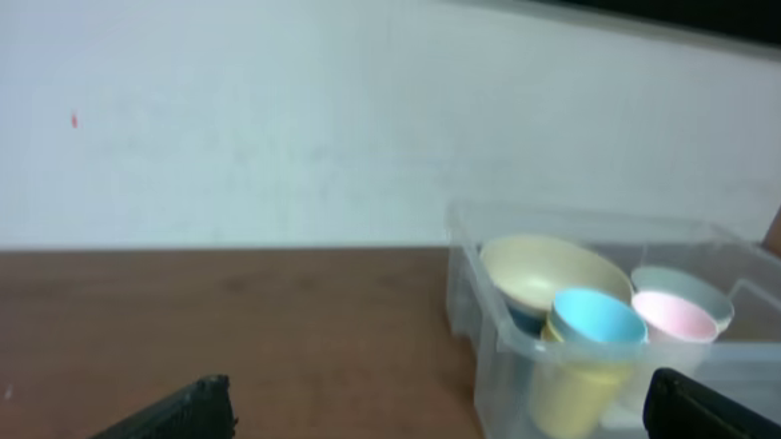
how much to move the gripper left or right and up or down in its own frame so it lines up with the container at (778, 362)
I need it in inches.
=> 10.6 inches right and 6.2 inches down.
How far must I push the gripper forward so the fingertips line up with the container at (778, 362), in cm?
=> About 18.5 centimeters.
